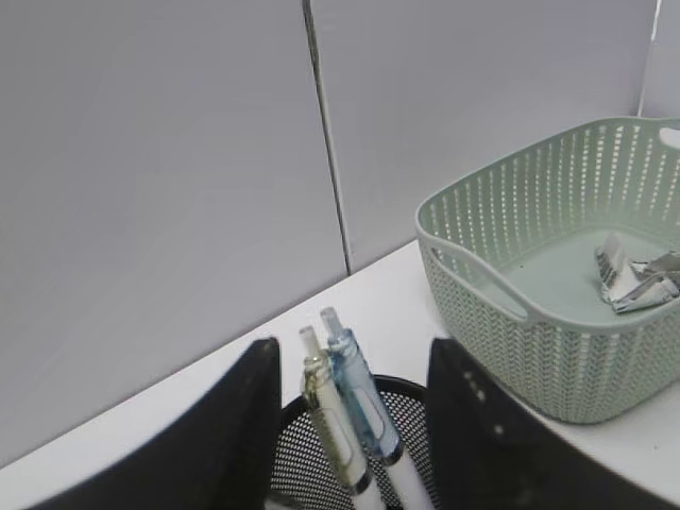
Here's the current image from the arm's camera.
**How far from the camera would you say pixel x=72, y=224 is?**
Around 29.0 centimeters

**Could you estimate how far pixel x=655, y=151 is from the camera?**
Around 37.8 centimeters

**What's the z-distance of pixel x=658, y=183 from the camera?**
Around 38.2 centimeters

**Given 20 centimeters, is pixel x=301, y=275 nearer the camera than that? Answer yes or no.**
No

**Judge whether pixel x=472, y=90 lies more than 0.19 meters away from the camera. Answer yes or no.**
Yes

